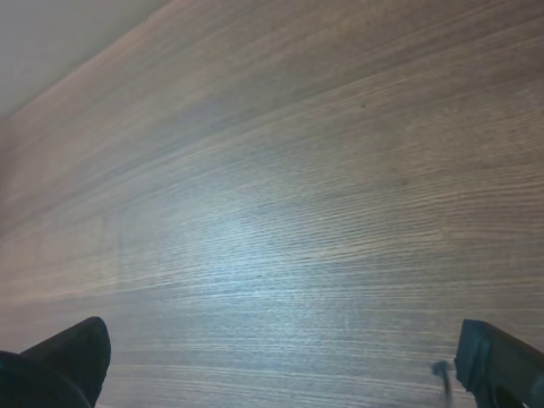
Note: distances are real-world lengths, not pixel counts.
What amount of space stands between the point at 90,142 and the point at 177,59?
191 mm

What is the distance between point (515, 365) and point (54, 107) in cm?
73.9

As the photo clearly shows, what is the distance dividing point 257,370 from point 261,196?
150 mm

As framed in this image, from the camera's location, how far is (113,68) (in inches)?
21.84

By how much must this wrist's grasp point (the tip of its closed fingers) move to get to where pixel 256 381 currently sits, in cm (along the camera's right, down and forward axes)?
(-1.7, 11.2, 21.0)

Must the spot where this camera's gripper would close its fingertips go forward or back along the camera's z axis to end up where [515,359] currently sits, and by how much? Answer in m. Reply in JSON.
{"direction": "back", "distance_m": 0.023}

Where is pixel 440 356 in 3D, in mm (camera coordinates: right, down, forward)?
(109, 98, 231)

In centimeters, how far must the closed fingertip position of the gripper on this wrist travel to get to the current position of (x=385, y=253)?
18.8

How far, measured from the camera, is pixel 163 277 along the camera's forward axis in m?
0.396

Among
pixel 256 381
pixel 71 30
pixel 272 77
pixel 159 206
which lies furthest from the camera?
pixel 71 30

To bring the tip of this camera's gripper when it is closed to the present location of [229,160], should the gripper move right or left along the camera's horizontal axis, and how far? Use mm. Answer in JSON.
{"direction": "left", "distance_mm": 47}

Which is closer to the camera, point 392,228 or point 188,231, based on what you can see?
point 392,228

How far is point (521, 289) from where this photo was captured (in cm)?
21.3

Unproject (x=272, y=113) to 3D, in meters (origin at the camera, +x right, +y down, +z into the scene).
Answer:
(0.001, -0.087, 0.356)

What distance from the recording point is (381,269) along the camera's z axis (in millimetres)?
265

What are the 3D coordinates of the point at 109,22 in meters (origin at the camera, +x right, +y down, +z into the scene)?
(-0.240, -0.270, 0.551)

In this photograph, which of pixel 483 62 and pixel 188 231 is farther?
pixel 188 231

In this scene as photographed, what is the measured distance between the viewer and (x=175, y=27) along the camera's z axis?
48.5 centimetres

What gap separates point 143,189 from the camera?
45.0cm

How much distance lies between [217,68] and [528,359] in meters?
0.411

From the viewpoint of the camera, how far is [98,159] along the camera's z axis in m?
0.525

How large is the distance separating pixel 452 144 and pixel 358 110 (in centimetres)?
8.3

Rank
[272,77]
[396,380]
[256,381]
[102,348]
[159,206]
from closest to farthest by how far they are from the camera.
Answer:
[102,348], [396,380], [256,381], [272,77], [159,206]

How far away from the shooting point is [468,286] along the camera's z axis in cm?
23.0

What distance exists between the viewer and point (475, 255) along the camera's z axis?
0.759 ft

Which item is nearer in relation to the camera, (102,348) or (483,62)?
(102,348)

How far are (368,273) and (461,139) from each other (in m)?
0.116
